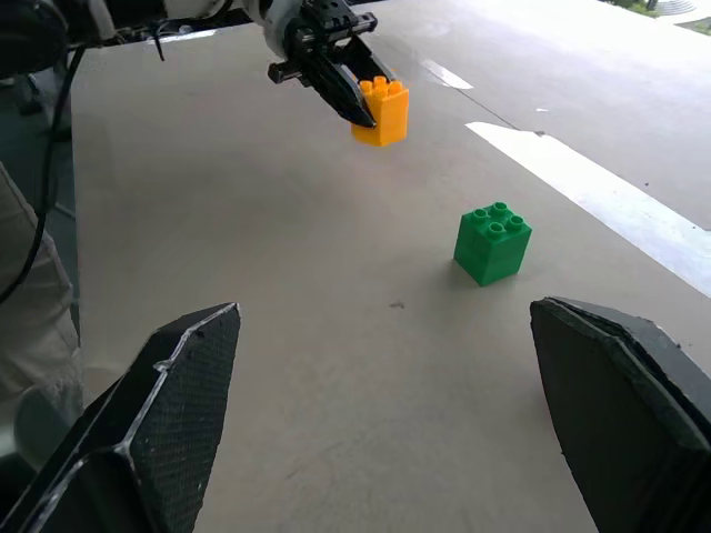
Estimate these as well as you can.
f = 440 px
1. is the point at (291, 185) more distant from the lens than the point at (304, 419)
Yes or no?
Yes
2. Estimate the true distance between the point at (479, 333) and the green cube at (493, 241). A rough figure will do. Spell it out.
Five centimetres
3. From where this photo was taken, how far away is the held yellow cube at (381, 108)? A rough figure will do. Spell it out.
Thirty-three centimetres
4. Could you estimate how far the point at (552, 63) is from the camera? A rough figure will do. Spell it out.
Fifty-three centimetres
